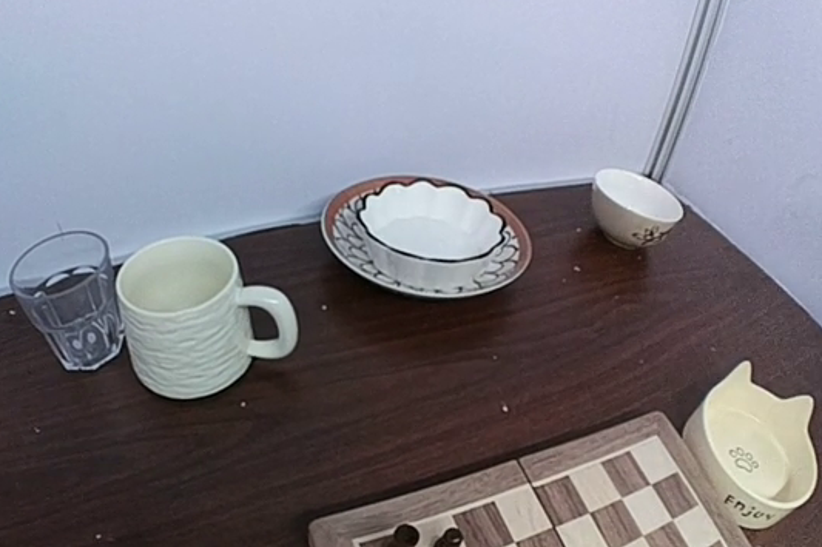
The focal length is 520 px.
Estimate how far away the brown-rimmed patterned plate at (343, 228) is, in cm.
49.8
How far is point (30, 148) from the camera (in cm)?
39.9
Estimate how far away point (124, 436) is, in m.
0.353
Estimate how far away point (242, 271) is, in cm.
48.9
